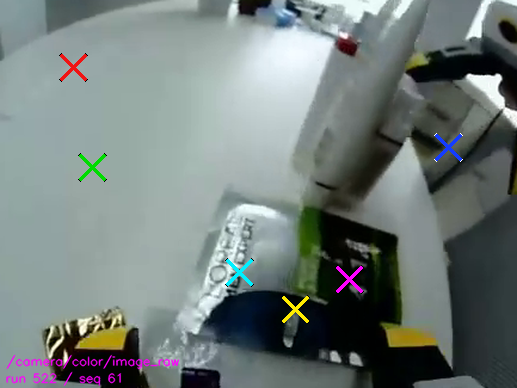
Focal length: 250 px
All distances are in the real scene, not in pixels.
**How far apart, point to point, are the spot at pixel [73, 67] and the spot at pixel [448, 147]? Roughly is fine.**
633 mm

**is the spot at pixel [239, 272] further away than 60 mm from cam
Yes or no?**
yes

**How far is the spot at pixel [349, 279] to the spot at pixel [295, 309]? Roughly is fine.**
49 mm

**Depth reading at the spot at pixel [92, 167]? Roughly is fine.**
189 mm

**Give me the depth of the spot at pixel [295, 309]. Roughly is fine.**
146 mm

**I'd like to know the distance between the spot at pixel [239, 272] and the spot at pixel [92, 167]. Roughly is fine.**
158 mm

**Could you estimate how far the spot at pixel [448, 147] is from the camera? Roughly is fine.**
286 mm

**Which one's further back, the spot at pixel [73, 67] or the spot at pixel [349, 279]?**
the spot at pixel [73, 67]

